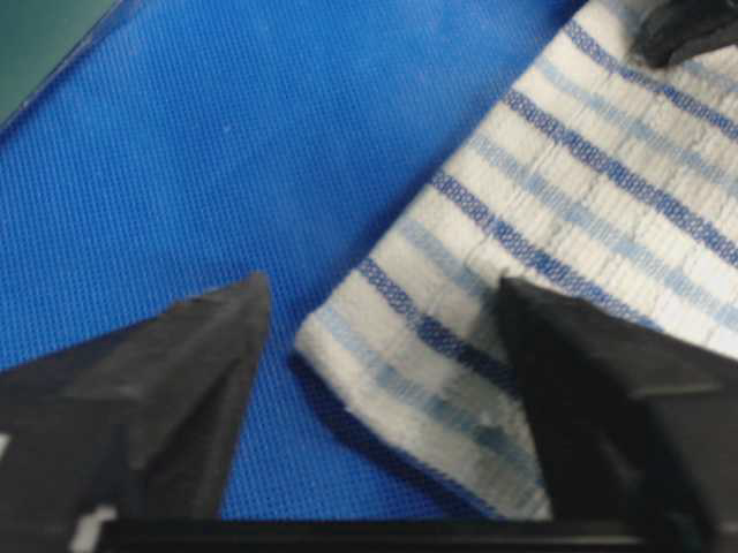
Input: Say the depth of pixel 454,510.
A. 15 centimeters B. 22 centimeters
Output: A
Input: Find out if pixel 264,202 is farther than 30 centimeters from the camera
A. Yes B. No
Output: B
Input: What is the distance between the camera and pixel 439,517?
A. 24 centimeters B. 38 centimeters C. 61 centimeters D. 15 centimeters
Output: D
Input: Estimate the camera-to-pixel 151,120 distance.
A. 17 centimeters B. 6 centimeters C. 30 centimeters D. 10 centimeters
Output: A
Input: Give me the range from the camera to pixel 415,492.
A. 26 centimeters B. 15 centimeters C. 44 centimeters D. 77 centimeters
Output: B
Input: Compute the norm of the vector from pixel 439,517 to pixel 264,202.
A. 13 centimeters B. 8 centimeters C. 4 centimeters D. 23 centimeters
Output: B
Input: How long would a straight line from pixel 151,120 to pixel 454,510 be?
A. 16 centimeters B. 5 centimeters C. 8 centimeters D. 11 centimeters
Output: D
